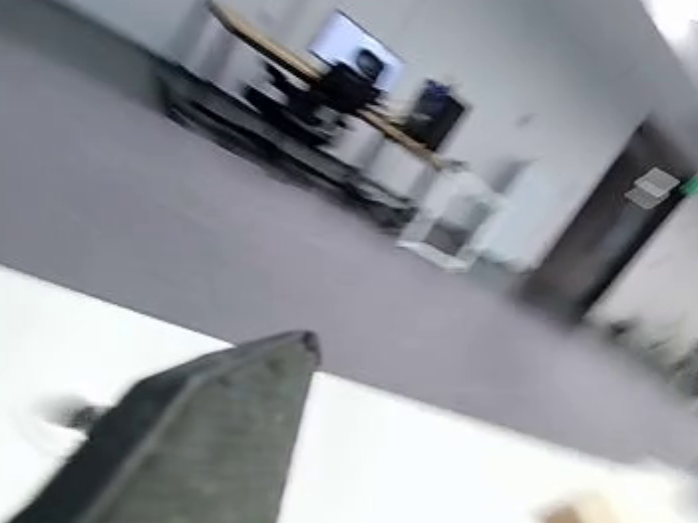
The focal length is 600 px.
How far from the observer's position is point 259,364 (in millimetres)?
83

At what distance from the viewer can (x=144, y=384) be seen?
0.07m

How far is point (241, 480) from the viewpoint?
0.247 ft

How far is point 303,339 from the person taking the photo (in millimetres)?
99

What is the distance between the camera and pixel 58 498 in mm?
57
